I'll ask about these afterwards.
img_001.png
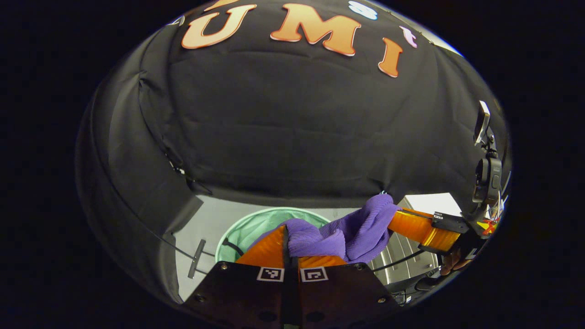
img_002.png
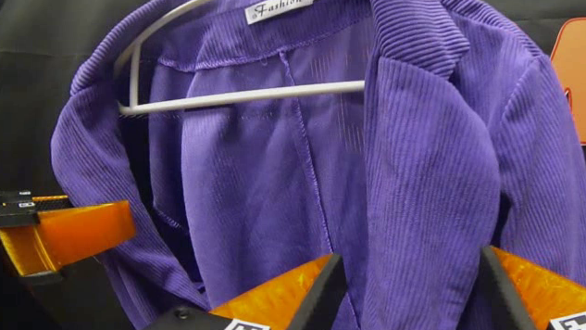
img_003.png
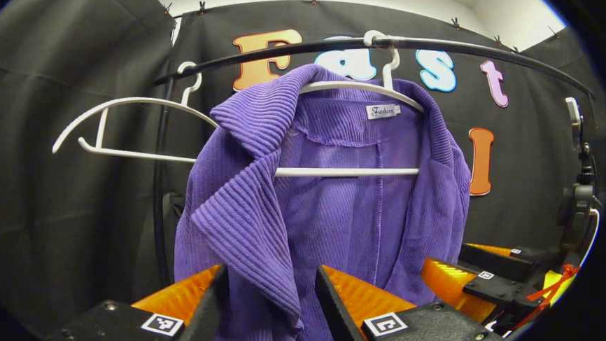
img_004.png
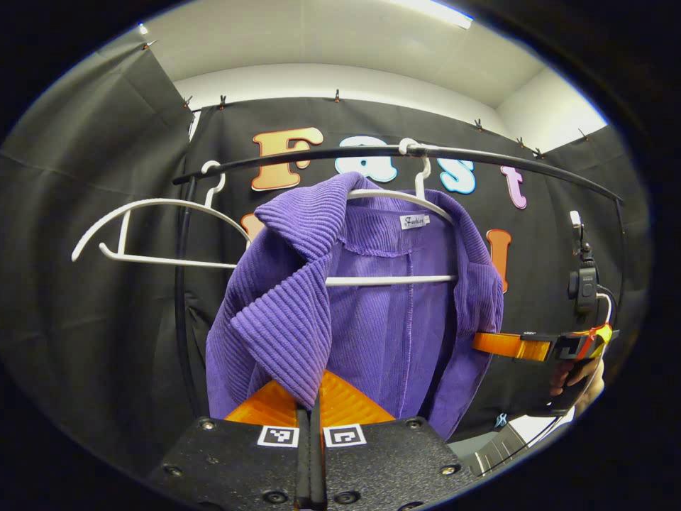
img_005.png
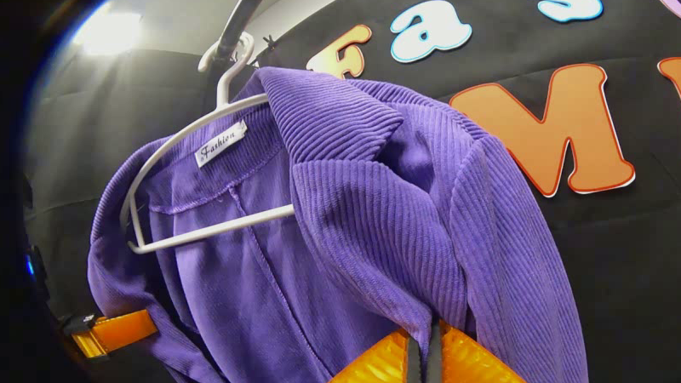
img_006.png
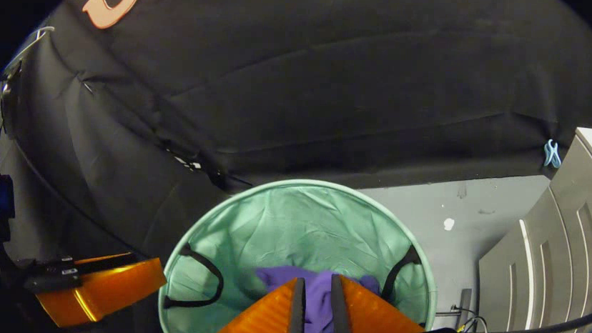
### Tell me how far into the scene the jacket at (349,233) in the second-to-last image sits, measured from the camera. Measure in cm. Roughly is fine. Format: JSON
{"estimate_cm": 13}

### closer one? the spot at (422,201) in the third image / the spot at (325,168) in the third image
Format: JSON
{"estimate": "spot at (325,168) in the third image"}

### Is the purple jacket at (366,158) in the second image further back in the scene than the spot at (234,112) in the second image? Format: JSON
{"estimate": false}

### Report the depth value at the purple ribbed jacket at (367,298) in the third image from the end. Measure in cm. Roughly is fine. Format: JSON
{"estimate_cm": 21}

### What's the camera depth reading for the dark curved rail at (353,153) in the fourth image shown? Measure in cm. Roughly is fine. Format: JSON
{"estimate_cm": 26}

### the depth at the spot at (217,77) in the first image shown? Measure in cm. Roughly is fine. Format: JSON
{"estimate_cm": 44}

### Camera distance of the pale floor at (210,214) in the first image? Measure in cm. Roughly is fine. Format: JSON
{"estimate_cm": 86}

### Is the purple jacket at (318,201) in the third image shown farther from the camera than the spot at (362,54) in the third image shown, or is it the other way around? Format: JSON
{"estimate": "spot at (362,54) in the third image shown"}

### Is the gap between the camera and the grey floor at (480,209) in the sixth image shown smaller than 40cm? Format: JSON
{"estimate": false}

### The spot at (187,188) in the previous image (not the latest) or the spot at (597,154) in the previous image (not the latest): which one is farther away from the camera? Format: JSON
{"estimate": "spot at (597,154) in the previous image (not the latest)"}

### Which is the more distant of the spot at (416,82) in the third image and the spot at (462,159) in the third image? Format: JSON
{"estimate": "spot at (416,82) in the third image"}

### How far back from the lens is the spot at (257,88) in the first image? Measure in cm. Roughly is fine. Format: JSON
{"estimate_cm": 50}

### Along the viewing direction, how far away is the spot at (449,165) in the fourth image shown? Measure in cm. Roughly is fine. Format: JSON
{"estimate_cm": 78}

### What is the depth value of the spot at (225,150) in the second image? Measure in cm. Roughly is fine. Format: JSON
{"estimate_cm": 22}

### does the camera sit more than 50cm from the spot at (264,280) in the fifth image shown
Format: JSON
{"estimate": false}

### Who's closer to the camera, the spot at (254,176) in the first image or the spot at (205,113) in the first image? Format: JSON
{"estimate": "spot at (205,113) in the first image"}

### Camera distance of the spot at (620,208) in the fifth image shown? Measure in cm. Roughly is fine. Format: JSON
{"estimate_cm": 32}

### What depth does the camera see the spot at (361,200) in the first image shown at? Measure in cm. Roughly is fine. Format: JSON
{"estimate_cm": 100}

